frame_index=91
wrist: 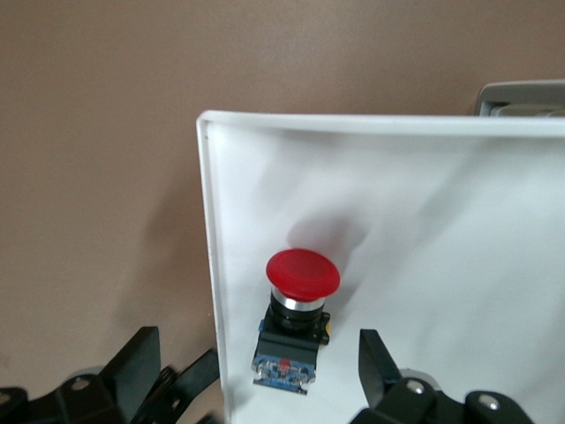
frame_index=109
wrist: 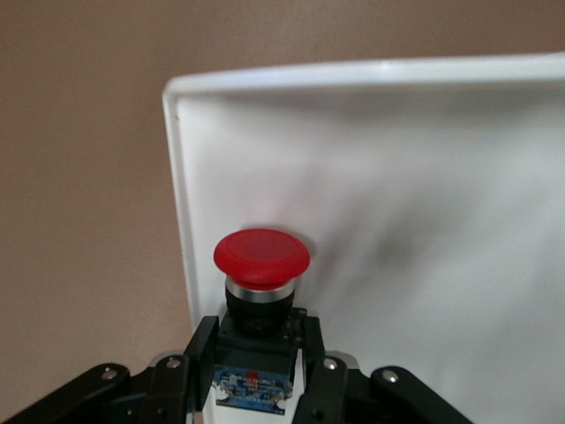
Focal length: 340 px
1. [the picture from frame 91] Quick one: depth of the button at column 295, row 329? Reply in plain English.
7.0 in.
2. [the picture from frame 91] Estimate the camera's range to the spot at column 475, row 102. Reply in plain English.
Approximately 11.3 in.
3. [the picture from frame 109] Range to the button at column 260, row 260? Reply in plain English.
About 5.1 in.
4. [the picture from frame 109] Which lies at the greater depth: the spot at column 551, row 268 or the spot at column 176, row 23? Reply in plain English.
The spot at column 176, row 23.
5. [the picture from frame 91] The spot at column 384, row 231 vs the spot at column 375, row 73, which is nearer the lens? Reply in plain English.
The spot at column 384, row 231.
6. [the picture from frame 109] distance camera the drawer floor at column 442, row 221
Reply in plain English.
I'd estimate 5.1 in.
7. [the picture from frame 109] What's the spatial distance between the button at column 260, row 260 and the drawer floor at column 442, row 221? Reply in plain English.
Around 2.8 in.
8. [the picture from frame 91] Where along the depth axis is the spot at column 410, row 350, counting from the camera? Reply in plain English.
Approximately 8.3 in.
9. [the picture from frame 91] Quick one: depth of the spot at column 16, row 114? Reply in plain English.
13.1 in from the camera.
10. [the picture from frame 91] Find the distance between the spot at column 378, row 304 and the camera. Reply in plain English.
Looks like 7.8 in.
